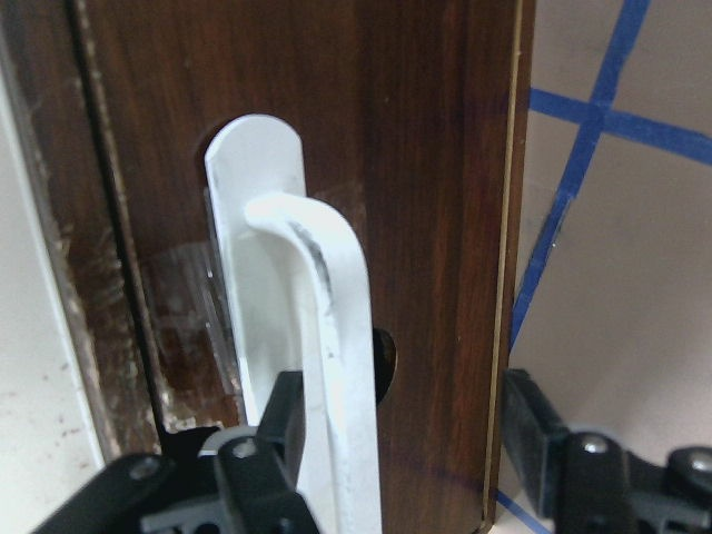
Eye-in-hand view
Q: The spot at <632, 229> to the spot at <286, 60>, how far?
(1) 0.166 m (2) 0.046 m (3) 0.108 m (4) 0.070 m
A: (1)
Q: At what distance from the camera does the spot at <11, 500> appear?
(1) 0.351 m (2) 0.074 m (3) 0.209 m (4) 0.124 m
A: (4)
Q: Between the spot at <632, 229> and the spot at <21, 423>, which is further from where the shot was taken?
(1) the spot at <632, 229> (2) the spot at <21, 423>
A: (1)
